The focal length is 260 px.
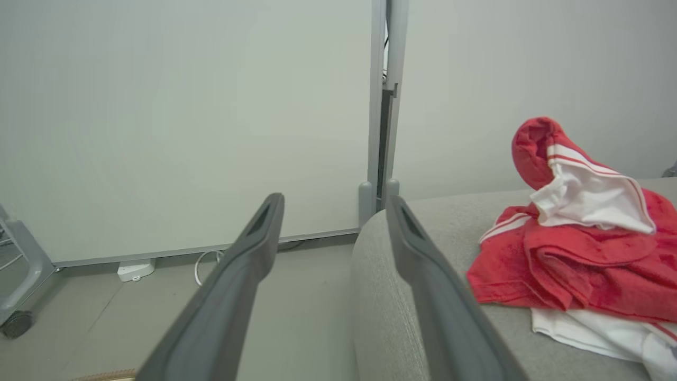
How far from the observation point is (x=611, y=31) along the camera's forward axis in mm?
593

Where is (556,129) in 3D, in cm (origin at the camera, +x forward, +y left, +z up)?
(23.0, -20.4, 5.5)

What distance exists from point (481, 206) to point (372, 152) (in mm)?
334

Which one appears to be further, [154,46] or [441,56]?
[441,56]

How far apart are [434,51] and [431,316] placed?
0.649m

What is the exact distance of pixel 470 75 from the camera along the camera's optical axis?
61.4 centimetres

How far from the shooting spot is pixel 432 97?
63.2cm

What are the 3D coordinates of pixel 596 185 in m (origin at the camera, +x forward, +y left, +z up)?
(0.239, -0.253, 0.003)

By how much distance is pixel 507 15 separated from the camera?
0.553m

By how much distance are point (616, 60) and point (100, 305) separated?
153.8 cm

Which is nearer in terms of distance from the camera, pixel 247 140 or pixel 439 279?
pixel 439 279

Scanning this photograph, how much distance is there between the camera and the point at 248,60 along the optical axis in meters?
0.538

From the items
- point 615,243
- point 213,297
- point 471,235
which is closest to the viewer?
point 213,297

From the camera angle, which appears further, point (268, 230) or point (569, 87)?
point (569, 87)

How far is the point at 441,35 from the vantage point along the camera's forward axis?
1.842ft

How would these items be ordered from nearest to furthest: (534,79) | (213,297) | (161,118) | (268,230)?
(213,297) < (268,230) < (161,118) < (534,79)

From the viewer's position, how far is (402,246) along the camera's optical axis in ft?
0.276

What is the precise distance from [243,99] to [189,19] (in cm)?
17.3

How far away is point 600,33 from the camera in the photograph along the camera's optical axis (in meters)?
0.592

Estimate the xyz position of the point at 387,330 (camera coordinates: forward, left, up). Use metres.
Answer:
(0.285, -0.058, -0.159)

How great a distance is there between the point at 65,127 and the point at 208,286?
2.475 feet

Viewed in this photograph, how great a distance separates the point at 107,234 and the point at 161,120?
0.381 m

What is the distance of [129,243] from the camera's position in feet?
2.339
